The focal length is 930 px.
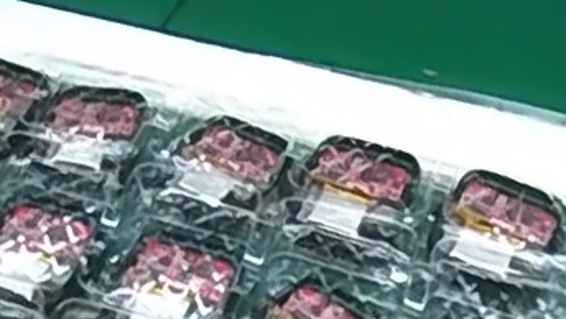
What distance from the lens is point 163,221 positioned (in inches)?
12.10

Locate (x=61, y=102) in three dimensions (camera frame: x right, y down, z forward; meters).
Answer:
(-0.083, -0.021, 0.344)

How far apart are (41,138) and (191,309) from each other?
0.09 m

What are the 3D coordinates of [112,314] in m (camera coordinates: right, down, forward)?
(-0.052, 0.047, 0.282)

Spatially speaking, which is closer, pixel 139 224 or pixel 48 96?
pixel 139 224

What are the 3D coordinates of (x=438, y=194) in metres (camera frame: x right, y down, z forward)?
(0.051, 0.012, 0.316)

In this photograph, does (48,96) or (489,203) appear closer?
(489,203)

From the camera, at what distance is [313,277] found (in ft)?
0.96

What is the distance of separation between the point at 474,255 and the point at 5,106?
0.578 feet

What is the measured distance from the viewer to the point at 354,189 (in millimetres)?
321

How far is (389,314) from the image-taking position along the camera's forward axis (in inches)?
11.21

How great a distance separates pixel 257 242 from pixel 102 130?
2.99 inches

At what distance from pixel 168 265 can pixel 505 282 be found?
0.339ft

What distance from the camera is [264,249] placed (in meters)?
0.30

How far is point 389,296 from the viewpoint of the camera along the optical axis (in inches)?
11.37

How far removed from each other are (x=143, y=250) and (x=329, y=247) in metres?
0.06

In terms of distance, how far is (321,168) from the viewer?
12.71 inches

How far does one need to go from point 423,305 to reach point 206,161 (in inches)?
3.57

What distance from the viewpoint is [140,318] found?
0.28 meters

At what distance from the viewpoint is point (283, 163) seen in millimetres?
323

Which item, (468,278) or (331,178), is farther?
(331,178)
